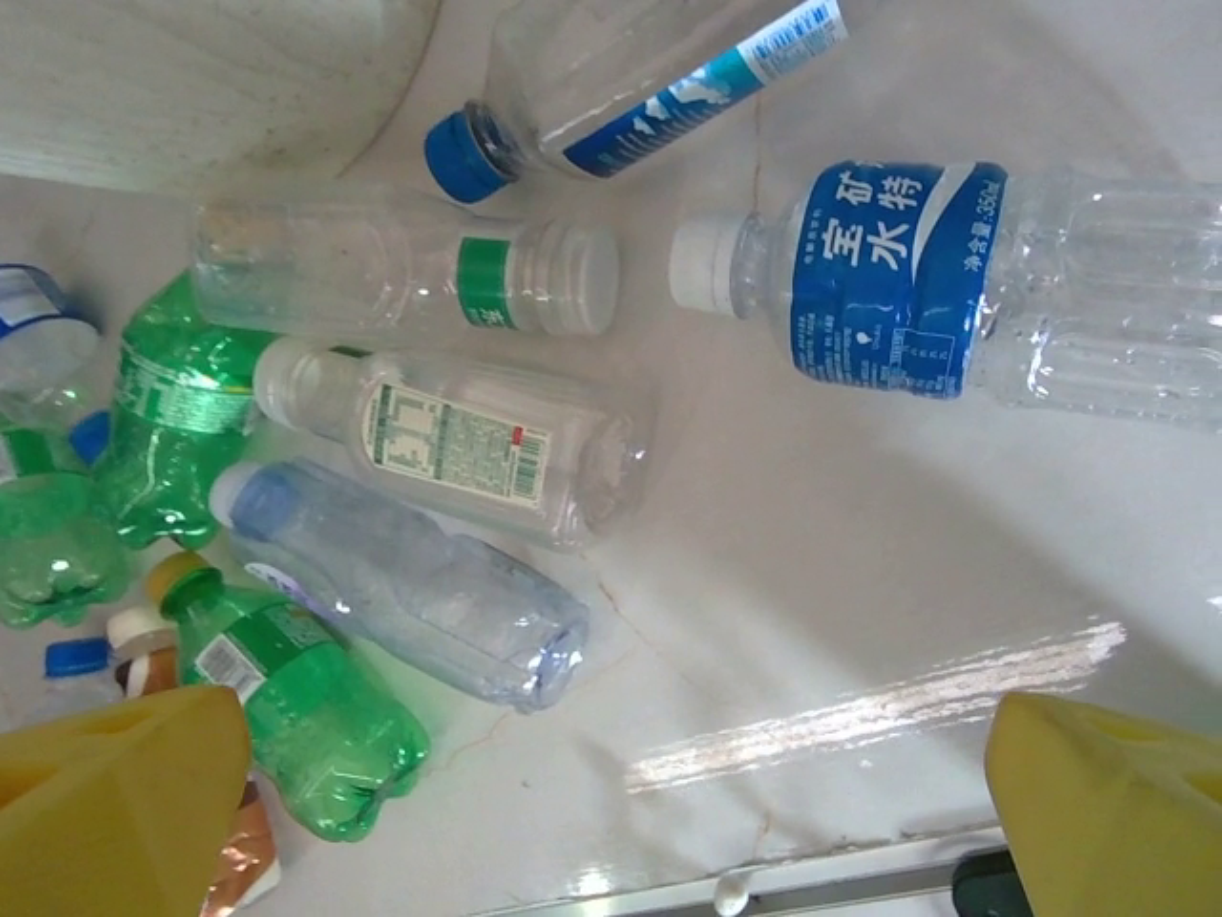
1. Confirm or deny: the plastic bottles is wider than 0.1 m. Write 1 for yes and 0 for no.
0
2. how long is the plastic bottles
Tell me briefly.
0.165 m.
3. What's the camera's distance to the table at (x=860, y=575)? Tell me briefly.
Its depth is about 0.258 m.
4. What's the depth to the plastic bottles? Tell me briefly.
Looks like 0.254 m.
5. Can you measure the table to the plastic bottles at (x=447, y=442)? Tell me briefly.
The distance is about 0.148 m.
